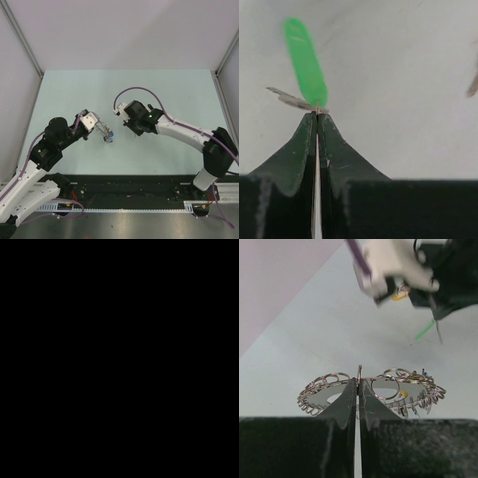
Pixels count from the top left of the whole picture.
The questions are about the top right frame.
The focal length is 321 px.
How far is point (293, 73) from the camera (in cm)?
25.0
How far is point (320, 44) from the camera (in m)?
0.247
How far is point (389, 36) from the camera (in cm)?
25.7
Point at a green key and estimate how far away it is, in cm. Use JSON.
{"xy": [305, 68], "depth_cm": 25.1}
